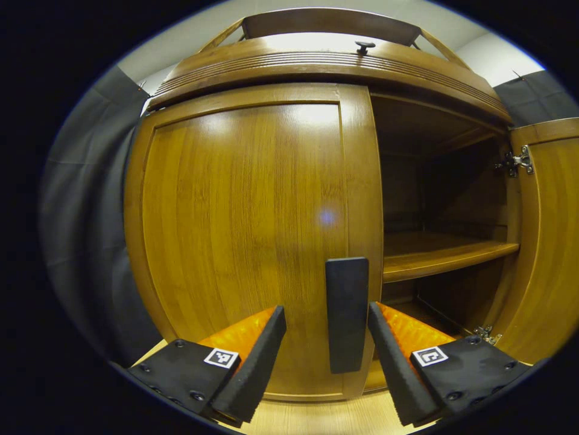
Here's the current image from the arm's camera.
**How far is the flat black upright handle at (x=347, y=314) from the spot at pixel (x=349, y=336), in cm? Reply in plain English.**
In the real scene, the flat black upright handle at (x=347, y=314) and the spot at pixel (x=349, y=336) are separated by 2.9 centimeters, point to point.

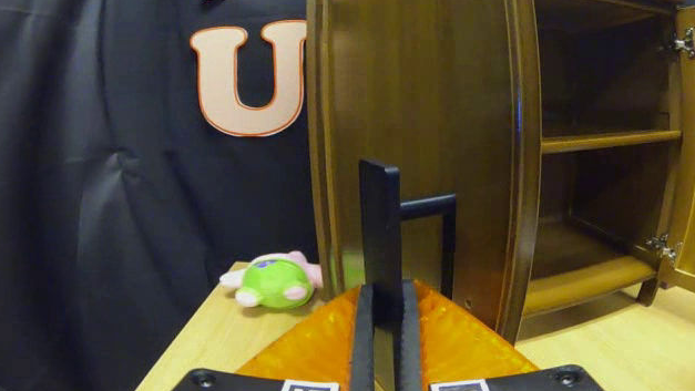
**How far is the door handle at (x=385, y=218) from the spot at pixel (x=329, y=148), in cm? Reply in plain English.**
In the real scene, the door handle at (x=385, y=218) and the spot at pixel (x=329, y=148) are separated by 26.8 centimeters, point to point.

